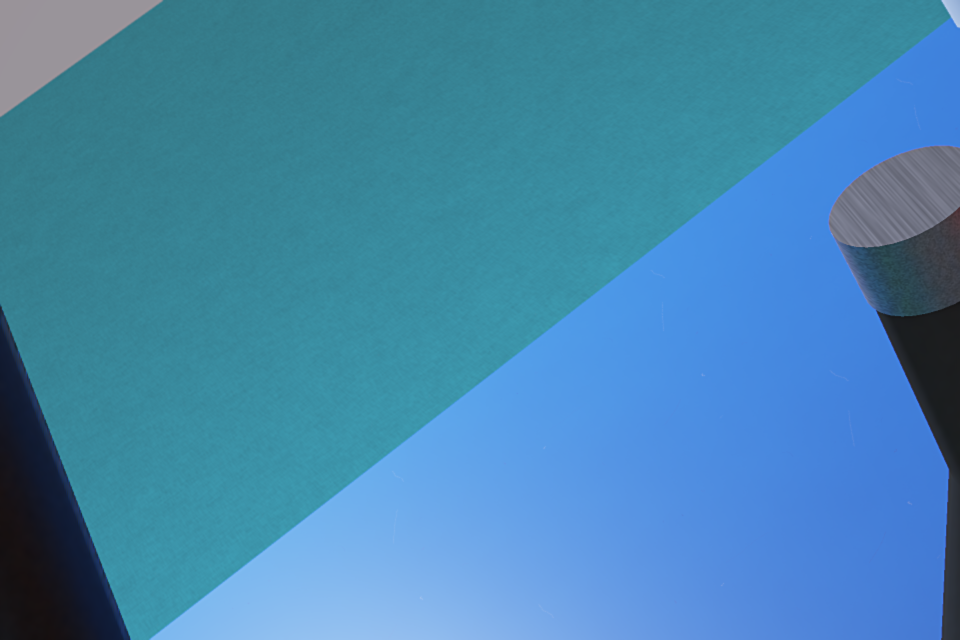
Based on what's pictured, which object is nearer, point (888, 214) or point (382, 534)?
point (888, 214)

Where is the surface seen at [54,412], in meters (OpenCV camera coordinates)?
(-0.661, 0.144, 3.514)

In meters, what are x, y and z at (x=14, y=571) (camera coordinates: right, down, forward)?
(-0.093, 0.050, 0.453)

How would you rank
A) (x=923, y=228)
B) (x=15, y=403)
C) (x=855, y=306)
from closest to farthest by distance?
(x=923, y=228), (x=15, y=403), (x=855, y=306)

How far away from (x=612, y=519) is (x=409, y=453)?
0.148m

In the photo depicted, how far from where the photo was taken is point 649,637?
0.856 metres

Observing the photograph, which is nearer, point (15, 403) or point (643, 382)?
point (15, 403)

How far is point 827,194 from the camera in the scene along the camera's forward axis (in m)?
1.042

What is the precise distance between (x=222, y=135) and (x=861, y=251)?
3.704 meters

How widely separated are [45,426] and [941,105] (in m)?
0.664

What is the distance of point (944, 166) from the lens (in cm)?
42.5

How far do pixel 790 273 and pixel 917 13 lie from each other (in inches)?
87.95

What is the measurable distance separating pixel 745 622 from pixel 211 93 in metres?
3.521

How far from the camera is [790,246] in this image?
1023 mm

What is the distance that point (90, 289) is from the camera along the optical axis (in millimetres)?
3820

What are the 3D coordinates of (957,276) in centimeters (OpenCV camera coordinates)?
(8.8, -0.8, 41.6)

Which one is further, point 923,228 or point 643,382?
point 643,382

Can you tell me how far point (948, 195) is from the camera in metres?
0.416

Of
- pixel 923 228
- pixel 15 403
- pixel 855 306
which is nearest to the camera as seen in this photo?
pixel 923 228

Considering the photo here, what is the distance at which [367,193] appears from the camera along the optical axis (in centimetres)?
357.6

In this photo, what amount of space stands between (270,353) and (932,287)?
9.579ft

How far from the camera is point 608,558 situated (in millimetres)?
907

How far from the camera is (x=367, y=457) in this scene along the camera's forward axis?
2945 millimetres
